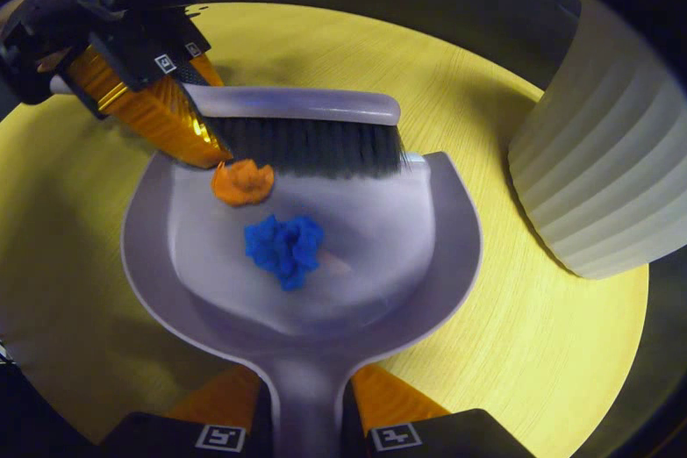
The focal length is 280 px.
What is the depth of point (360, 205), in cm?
17.1
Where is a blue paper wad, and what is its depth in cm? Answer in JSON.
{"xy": [285, 248], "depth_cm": 15.7}
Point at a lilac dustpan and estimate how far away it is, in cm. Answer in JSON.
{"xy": [355, 264], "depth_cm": 15.9}
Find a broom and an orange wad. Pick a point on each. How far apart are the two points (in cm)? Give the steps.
Broom: at (303, 123), depth ~ 15.6 cm
Orange wad: at (243, 182), depth ~ 16.3 cm
Difference in the image plane ~ 5.4 cm
Depth difference = 16.3 - 15.6 = 0.7 cm
Straight-line distance = sqrt(difference in the image plane**2 + depth difference**2) = sqrt(5.4**2 + 0.7**2) = 5.4 cm
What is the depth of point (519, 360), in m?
0.130
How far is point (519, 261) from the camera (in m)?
0.159
